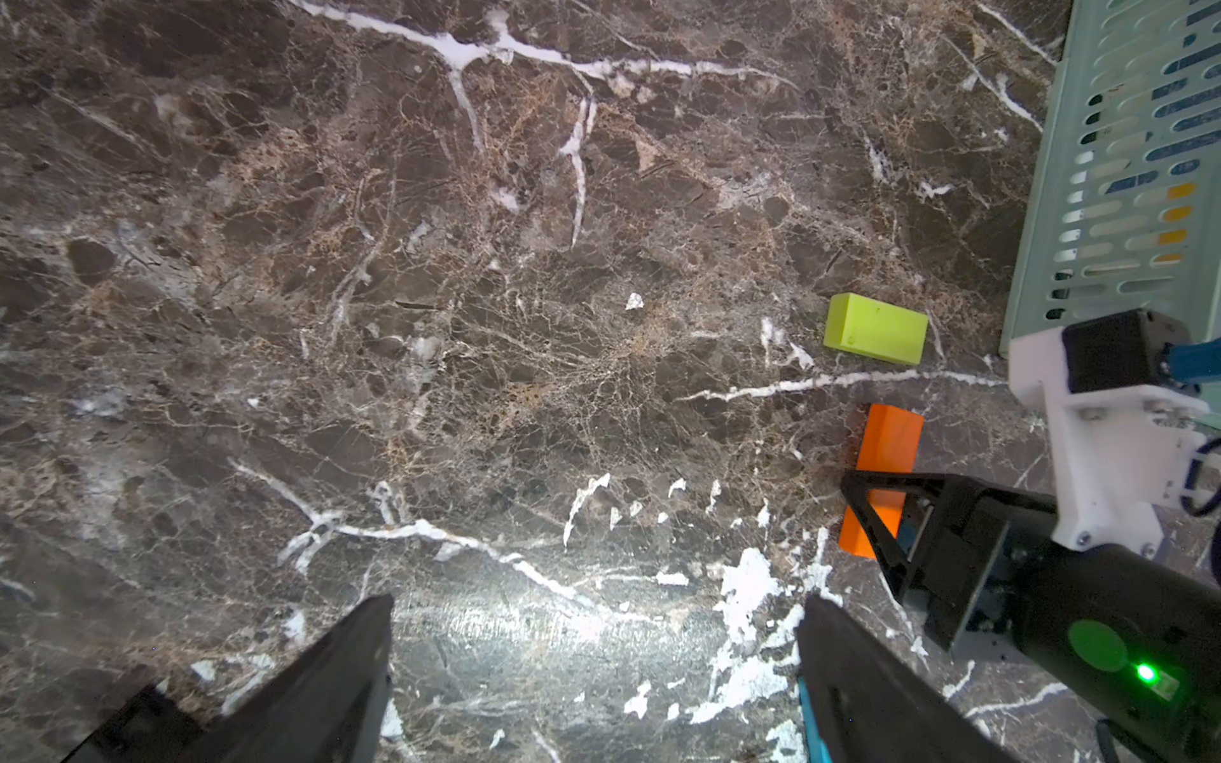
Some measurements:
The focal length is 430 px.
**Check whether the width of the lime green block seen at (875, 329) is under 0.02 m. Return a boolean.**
false

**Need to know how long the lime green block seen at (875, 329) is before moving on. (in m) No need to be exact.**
About 0.06 m.

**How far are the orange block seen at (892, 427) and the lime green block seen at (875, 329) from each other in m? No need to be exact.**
Roughly 0.06 m in a straight line.

